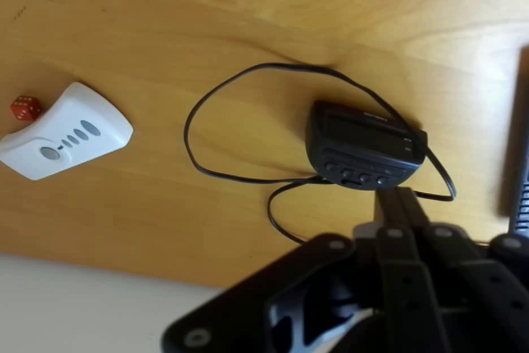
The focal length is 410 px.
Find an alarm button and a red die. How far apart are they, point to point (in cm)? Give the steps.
Alarm button: at (364, 177), depth ≈ 33.9 cm
Red die: at (25, 108), depth ≈ 34.2 cm
Difference across the image ≈ 28.4 cm
Depth difference = 34.2 - 33.9 = 0.3 cm
Straight-line distance = sqrt(difference across the image^2 + depth difference^2) = sqrt(28.4^2 + 0.3^2) = 28.4 cm
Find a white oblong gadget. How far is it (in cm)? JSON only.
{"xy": [66, 133], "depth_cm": 33.3}
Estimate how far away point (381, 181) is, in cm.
34.0
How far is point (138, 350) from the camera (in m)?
0.518
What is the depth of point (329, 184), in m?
0.409
